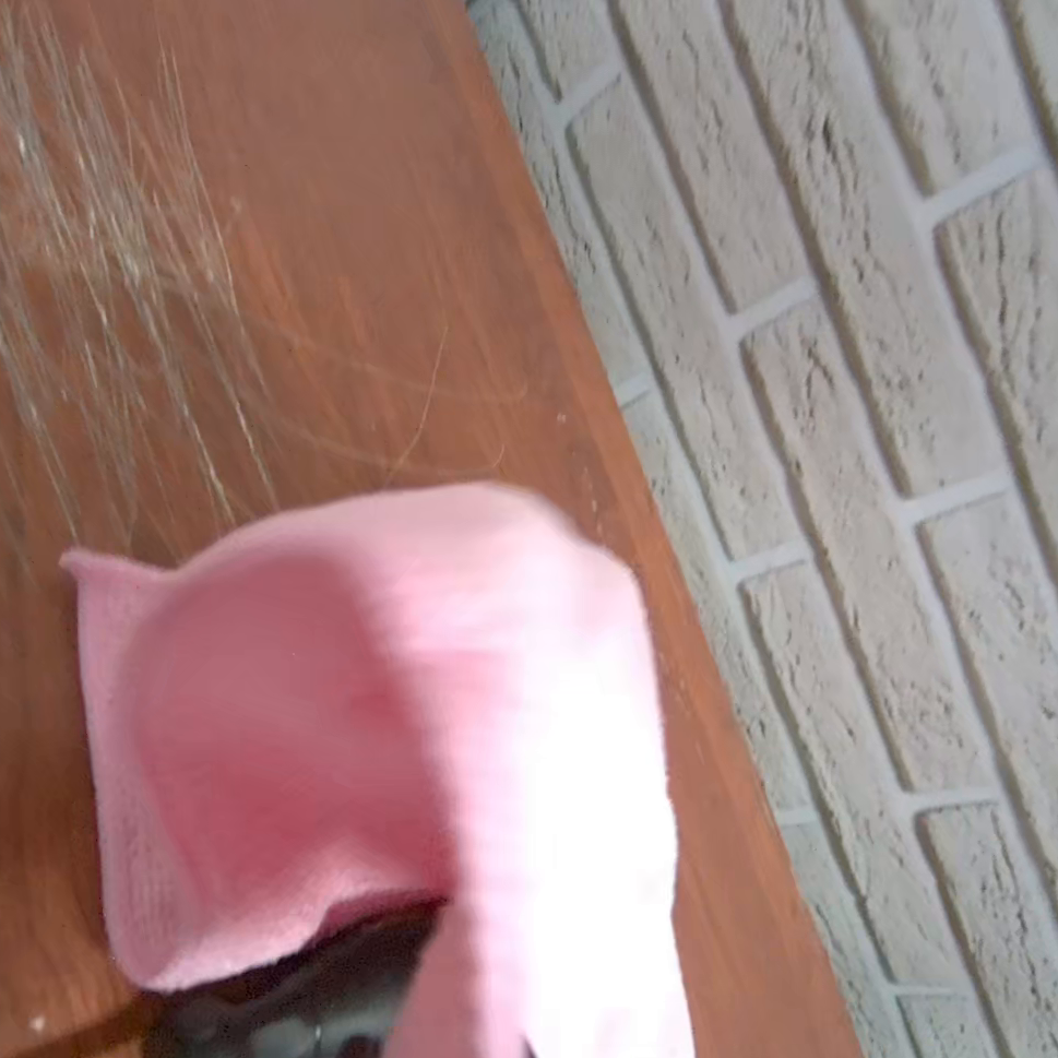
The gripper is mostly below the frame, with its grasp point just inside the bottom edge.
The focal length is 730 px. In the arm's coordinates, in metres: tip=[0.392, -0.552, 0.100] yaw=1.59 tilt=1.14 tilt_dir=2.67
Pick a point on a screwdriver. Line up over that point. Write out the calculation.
Screwdriver: pixel (202, 1048)
Going straight down, the gripper lands at: (195, 1029)
Gap right in the picture ≈ 0.001 m
Gap up in the picture ≈ -0.003 m
Picture right, in the arm's axes = (cos(yaw), sin(yaw)) = (cos(1.59), sin(1.59)) = (-0.019, 1.000)
Picture up, in the arm's axes = (-sin(yaw), cos(yaw)) = (-1.000, -0.019)
Move = gap right * picture right + gap up * picture up = 0.001 * (-0.019, 1.000) + (-0.003) * (-1.000, -0.019) = (0.003, 0.001) m
New position = tip + move = (0.392, -0.552) + (0.003, 0.001) = (0.395, -0.551) m
Distance to move = sqrt(0.003^2 + 0.001^2) = 0.003 m
Lined up to begin with (within 0.02 m)? 0.003 < 0.02, so yes
